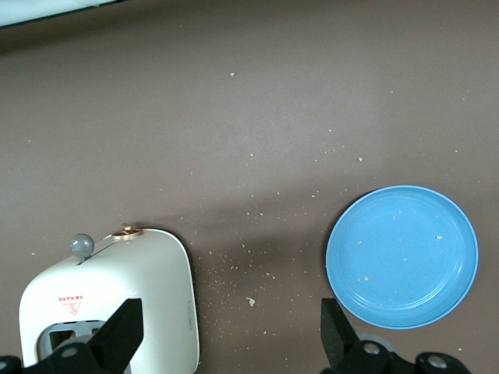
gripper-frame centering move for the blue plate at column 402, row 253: right: 21.9 cm, then down: 4.8 cm
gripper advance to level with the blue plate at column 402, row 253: 25.0 cm
